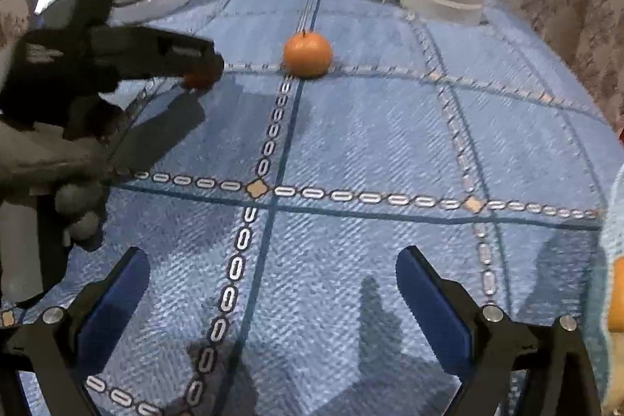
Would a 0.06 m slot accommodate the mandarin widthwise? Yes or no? Yes
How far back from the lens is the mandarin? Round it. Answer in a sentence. The depth is 0.23 m.
